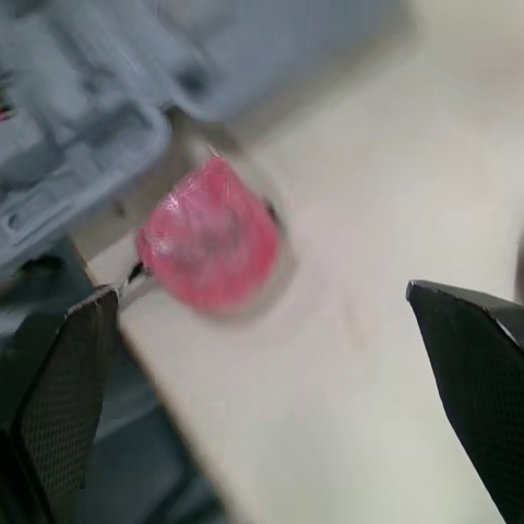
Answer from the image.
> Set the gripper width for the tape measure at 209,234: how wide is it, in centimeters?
I'd put it at 6.0 cm.
